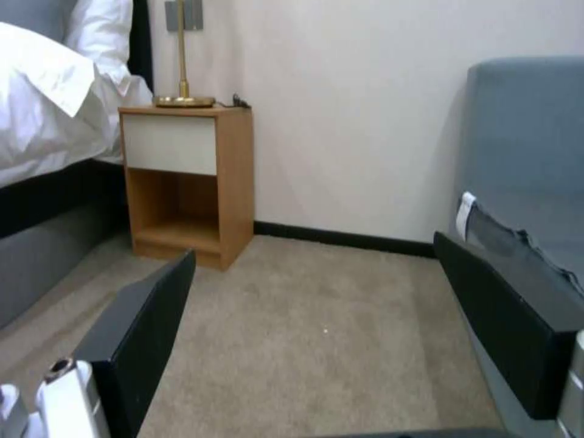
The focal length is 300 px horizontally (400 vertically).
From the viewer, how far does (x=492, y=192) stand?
85.5 cm

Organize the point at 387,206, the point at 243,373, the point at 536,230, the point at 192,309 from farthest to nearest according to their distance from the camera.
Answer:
the point at 387,206 → the point at 192,309 → the point at 243,373 → the point at 536,230

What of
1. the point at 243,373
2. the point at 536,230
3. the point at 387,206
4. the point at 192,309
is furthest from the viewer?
the point at 387,206

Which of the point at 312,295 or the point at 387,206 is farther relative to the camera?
the point at 387,206

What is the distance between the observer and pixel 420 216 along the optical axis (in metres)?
1.22

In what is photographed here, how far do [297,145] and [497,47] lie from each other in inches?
30.01

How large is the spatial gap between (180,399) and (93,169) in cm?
77.8

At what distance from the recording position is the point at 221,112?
1.00m

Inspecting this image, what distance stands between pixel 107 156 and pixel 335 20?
914mm

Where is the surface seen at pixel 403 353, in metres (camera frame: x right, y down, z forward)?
(0.293, 0.273, 0.785)

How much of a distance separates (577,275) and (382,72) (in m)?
0.86

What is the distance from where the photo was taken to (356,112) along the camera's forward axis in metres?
1.19

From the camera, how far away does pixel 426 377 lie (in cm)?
72.1

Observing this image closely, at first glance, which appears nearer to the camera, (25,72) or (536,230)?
(536,230)

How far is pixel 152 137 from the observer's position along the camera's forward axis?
1042 mm

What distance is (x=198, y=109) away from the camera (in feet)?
3.30

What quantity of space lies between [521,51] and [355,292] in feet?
2.75

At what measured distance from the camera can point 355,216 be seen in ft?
4.21

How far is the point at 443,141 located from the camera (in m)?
1.14

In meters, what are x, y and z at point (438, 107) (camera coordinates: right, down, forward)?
(0.549, -0.301, 1.116)

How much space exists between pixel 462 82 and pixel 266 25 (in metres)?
0.76

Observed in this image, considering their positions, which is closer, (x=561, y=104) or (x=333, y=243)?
(x=561, y=104)

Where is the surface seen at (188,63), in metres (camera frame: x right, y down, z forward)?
(-0.459, -0.503, 1.321)
